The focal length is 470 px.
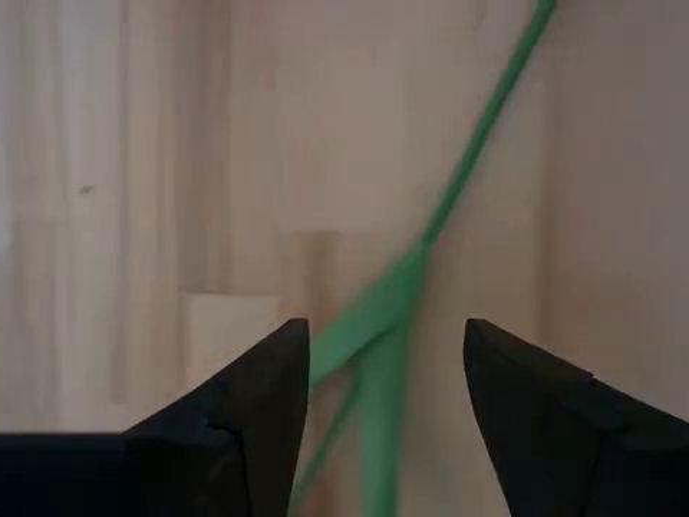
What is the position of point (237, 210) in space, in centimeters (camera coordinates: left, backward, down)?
(4.2, -18.5, -1.9)

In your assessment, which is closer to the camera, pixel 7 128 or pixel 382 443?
pixel 382 443

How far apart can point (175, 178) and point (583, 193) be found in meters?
0.154

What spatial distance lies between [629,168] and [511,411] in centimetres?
10.3

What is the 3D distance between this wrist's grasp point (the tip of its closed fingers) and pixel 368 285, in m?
0.062

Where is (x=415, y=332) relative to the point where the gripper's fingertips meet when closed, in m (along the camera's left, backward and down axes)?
(-0.014, -0.056, 0.006)

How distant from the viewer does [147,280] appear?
199 mm

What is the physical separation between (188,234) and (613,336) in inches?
6.33

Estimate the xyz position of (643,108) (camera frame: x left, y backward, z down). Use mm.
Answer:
(-93, -142, -47)

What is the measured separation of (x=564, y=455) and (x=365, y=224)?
0.114m

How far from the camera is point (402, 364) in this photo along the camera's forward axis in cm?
16.5

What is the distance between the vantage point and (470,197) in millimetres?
159

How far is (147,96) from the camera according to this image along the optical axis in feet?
0.644

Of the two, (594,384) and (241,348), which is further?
(241,348)

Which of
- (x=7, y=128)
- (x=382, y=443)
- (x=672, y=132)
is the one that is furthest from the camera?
(x=7, y=128)

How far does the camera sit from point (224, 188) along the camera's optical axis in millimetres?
187

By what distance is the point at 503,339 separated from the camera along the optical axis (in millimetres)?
93

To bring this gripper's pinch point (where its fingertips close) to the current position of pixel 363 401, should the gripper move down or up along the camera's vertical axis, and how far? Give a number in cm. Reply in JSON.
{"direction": "down", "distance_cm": 3.2}

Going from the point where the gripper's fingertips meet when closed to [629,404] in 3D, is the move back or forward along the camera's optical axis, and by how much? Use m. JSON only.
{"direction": "back", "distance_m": 0.043}

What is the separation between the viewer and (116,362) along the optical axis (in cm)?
20.4

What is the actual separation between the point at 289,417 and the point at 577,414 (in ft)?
0.156

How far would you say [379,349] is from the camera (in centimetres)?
16.6

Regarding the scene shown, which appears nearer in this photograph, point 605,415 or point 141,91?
point 605,415

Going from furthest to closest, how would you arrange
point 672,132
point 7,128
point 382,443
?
1. point 7,128
2. point 382,443
3. point 672,132

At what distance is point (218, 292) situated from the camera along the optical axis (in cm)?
18.8

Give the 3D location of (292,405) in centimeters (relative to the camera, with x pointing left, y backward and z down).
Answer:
(1.0, -8.6, 2.7)

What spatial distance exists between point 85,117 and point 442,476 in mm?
210
